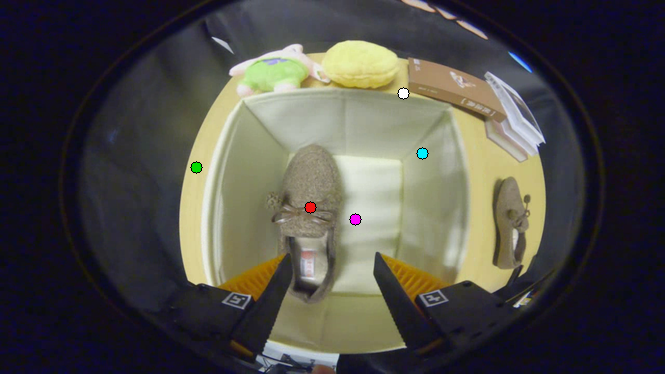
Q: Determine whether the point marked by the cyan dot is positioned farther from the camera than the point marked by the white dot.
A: no
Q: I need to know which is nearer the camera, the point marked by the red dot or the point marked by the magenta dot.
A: the point marked by the red dot
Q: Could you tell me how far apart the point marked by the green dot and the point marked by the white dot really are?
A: 0.554 m
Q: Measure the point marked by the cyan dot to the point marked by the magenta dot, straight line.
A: 0.147 m
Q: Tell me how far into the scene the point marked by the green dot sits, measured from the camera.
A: 0.330 m
